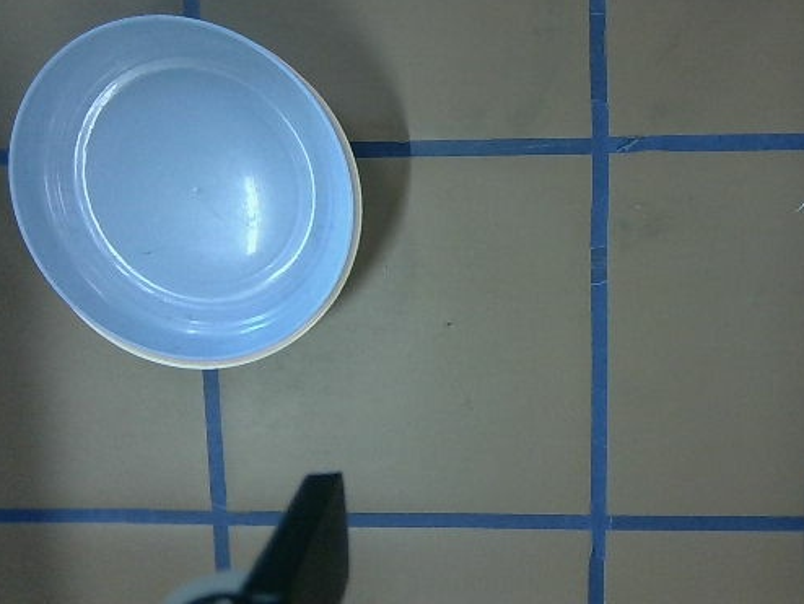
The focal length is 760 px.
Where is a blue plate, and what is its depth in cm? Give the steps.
Pixel: (184, 189)
Opposite edges: (52, 59), (315, 321)
Apparent span = sqrt((315 - 52)**2 + (321 - 59)**2) = 371 px
True span ~ 20.8 cm
Depth = focal length * true span / apparent span = 760 * 20.8 / 371 = 42.6 cm
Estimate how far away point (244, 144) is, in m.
0.46
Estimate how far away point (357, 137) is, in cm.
46.3
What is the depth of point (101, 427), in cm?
49.2
